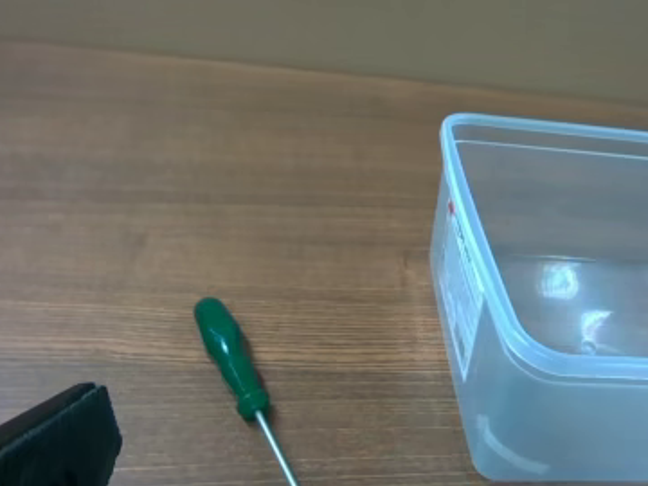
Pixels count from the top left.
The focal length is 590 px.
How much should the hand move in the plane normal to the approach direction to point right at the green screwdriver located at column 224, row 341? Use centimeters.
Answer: It's 8.4 cm to the left and 11.3 cm down.
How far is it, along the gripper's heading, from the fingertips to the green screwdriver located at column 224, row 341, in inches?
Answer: About 6.2 in.
